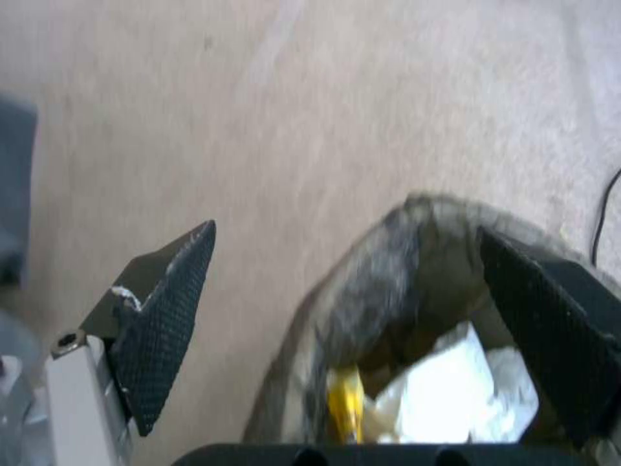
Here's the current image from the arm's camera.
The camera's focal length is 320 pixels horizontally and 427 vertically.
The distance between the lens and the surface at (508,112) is 59 centimeters.
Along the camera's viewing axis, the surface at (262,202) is 47 centimeters out.
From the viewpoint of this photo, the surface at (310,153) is 50 centimeters away.
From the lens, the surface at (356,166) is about 51 centimeters away.
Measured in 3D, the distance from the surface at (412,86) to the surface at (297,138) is 23 centimeters.
